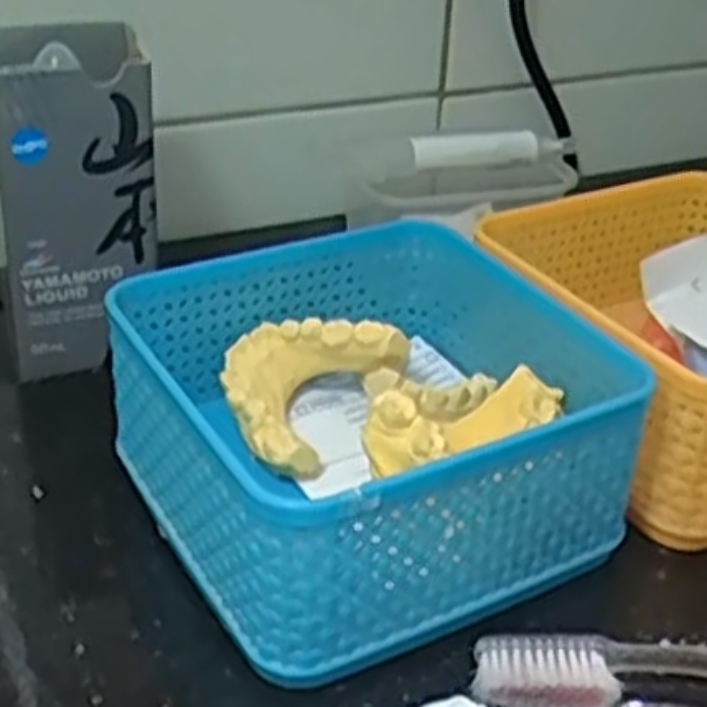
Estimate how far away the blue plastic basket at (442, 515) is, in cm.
35.2
